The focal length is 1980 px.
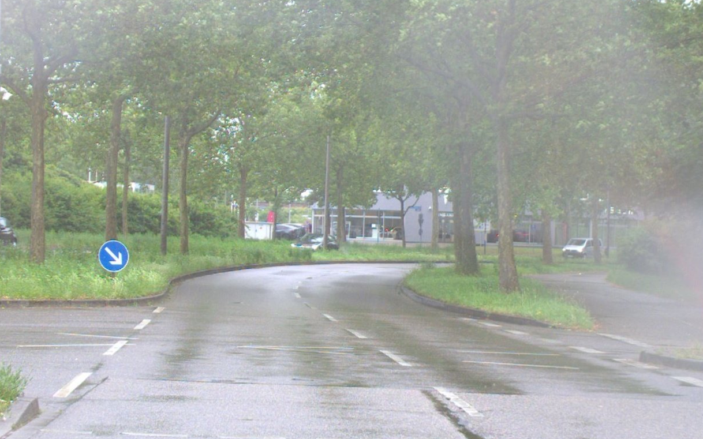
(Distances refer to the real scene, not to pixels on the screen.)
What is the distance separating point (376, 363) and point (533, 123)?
30196 mm

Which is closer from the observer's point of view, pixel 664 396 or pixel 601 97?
pixel 664 396

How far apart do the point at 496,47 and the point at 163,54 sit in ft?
27.9

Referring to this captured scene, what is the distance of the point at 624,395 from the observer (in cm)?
1979

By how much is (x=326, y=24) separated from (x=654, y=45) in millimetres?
8409

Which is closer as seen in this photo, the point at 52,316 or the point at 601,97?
the point at 52,316

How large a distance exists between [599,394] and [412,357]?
15.7 feet

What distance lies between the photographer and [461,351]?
25.8 meters

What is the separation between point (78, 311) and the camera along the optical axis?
3286 cm

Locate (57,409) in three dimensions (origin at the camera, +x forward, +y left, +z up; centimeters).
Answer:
(1550, 231, -148)

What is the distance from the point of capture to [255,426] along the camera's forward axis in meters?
15.3

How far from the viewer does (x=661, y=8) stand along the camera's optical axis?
4808 cm

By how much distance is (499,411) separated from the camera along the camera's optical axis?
17.3m

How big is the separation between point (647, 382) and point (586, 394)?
6.99ft

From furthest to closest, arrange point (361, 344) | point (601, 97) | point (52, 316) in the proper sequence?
point (601, 97), point (52, 316), point (361, 344)

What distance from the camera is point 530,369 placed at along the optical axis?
2280 centimetres

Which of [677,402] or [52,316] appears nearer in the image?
[677,402]

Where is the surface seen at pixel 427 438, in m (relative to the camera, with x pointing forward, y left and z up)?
(14.95, -0.58, -1.65)

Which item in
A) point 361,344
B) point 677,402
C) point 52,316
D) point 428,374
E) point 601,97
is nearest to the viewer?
point 677,402

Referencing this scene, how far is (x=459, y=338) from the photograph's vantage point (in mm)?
29123

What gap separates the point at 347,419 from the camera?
15.9m

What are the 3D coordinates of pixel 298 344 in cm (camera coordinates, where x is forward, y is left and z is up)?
(2547, 69, -161)

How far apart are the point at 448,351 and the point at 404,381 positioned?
539 centimetres
